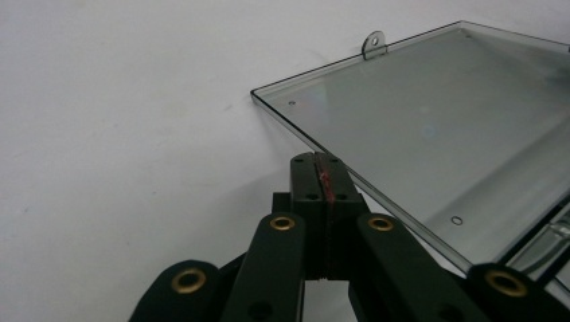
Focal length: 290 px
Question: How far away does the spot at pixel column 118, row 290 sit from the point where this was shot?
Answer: ~9.8 centimeters

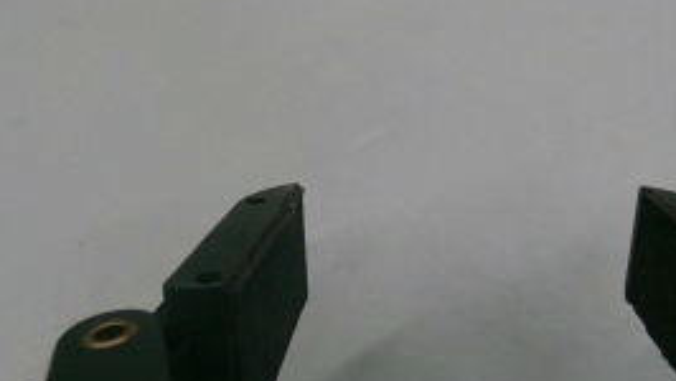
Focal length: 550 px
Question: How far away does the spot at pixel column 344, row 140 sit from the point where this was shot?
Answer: ~16.3 centimeters

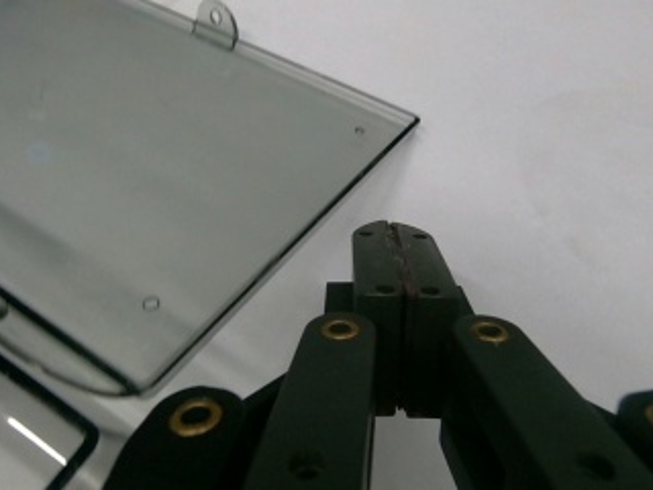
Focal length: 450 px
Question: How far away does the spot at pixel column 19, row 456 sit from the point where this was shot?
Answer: ~10.5 centimeters

